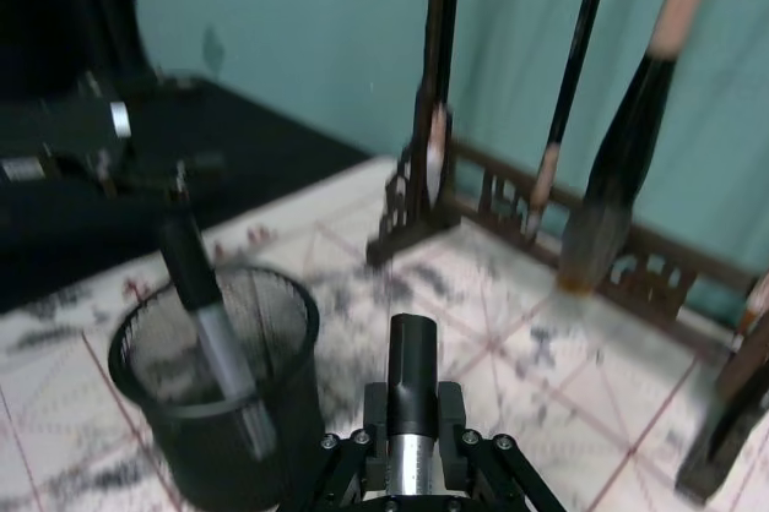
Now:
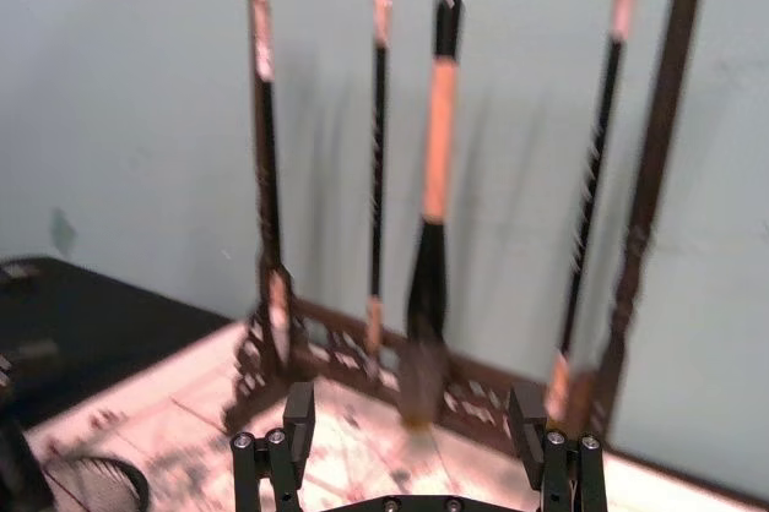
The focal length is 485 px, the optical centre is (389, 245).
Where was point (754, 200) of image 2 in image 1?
out of view
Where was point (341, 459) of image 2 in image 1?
[479, 308]
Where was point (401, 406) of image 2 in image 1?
[564, 268]
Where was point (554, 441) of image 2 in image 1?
on the gripper
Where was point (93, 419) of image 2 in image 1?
[250, 232]
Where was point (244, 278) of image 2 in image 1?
[389, 113]
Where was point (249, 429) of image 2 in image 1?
[392, 264]
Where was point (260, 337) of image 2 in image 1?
[408, 175]
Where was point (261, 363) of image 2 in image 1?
[406, 201]
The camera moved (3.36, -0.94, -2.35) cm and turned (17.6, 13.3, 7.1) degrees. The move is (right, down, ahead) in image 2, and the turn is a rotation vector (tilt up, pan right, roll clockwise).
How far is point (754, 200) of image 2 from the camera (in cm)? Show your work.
Same point in image 1: out of view, so can't triangulate
Depth ≈ 30.2 cm
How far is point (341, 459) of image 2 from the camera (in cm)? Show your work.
Same point in image 1: (479, 308)
Lens distortion: small
With the camera's turn undone = (479, 308) rotated by (-17.6, -13.3, -7.1) degrees = (385, 463)
Shift in x = 385 − 341 = 44 px
Pixels from centre = 385 − 389 = -4 px
Depth = (focal length × move right − pixels from centre × move ahead) ÷ shift = (485 × 3.36 − (-4) × (-2.35)) ÷ 44 = (1629.6 − 9.4) ÷ 44 = 1620.2 ÷ 44 = 36.8 cm
